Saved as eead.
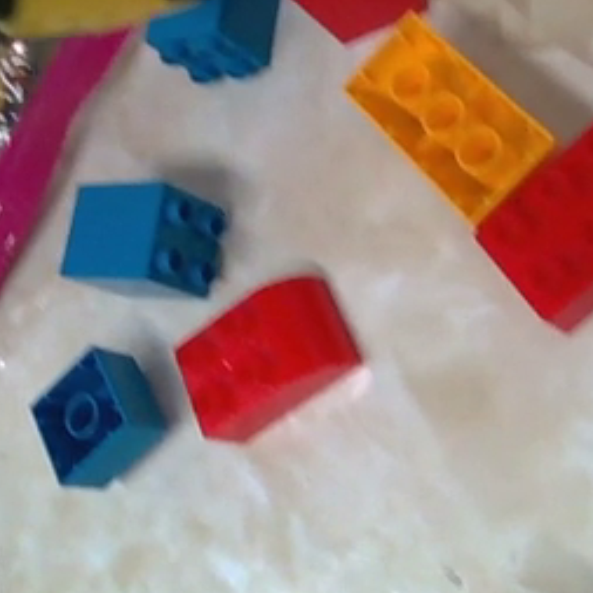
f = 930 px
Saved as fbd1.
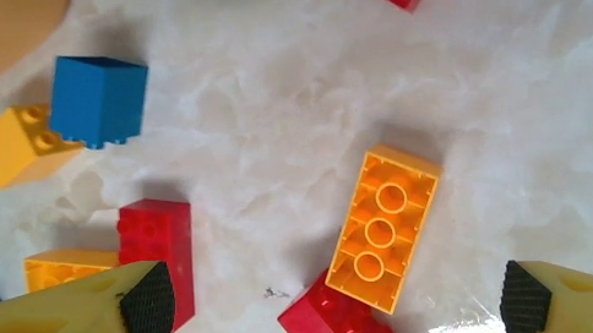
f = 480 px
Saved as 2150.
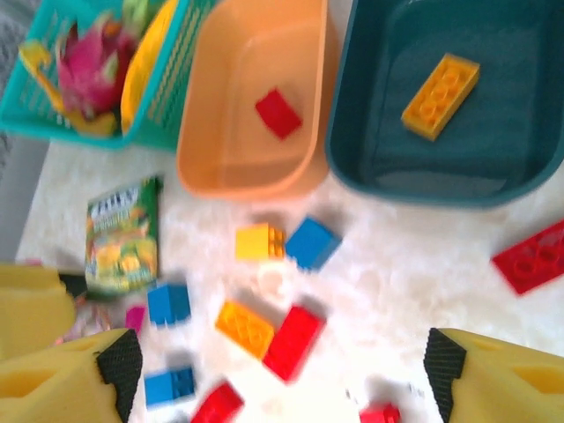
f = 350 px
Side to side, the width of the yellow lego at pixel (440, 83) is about 4 cm.
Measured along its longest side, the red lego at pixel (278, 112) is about 5 cm.
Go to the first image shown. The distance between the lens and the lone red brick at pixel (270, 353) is 26 cm.
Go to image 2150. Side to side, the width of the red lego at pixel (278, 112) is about 3 cm.
